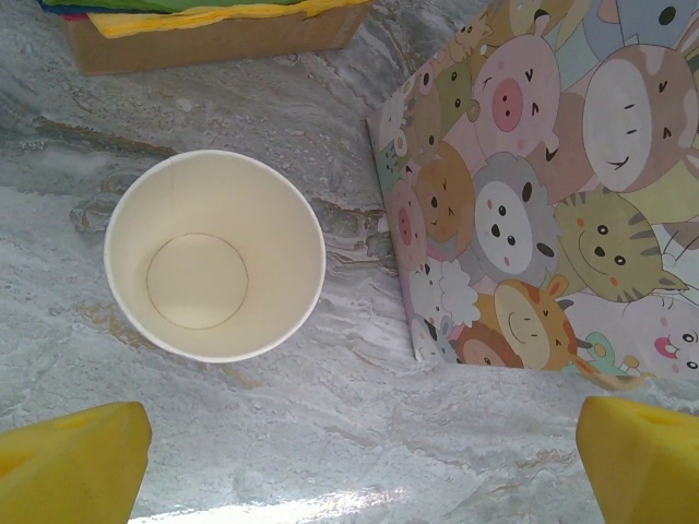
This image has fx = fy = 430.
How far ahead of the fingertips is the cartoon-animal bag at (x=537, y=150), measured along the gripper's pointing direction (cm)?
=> 14.1 centimeters
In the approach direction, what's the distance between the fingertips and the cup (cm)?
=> 18.3 centimeters
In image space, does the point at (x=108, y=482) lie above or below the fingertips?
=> Below
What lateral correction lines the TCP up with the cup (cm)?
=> Left 9.4 centimeters
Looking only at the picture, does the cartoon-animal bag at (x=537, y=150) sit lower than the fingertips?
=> No
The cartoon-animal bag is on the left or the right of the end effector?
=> Right
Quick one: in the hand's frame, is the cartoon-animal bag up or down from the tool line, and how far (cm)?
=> Up 3.2 centimeters
